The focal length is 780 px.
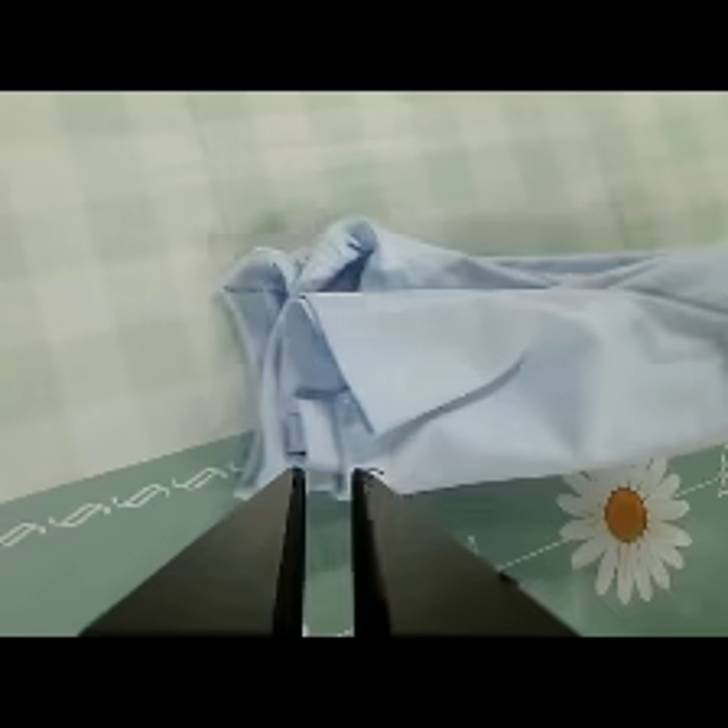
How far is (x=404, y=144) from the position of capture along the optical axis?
1.792 ft

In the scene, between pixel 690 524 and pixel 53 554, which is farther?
pixel 690 524

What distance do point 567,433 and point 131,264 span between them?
28.7 cm

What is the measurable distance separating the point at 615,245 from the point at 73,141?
15.77 inches

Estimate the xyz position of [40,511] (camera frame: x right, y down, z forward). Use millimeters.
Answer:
(-162, 73, 423)

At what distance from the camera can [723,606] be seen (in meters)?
0.588

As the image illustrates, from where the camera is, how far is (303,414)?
47.5 centimetres

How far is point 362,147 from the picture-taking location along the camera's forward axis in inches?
20.98

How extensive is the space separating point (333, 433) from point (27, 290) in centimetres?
19.4

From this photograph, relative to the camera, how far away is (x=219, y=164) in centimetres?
49.3

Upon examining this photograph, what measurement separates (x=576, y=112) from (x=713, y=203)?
147mm

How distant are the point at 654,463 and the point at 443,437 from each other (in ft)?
0.689

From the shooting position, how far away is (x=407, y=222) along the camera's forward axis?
53.8 centimetres

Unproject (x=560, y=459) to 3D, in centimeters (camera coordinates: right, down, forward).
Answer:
(13.9, 5.2, 49.0)

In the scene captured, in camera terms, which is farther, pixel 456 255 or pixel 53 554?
pixel 456 255

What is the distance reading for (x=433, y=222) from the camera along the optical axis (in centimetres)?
54.6

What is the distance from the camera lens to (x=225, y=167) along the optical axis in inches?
19.46

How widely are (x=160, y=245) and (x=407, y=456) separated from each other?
196 millimetres

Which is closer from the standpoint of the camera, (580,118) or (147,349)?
(147,349)

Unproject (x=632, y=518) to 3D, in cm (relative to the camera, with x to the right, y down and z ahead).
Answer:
(21.4, 10.4, 57.1)

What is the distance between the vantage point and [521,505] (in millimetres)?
538
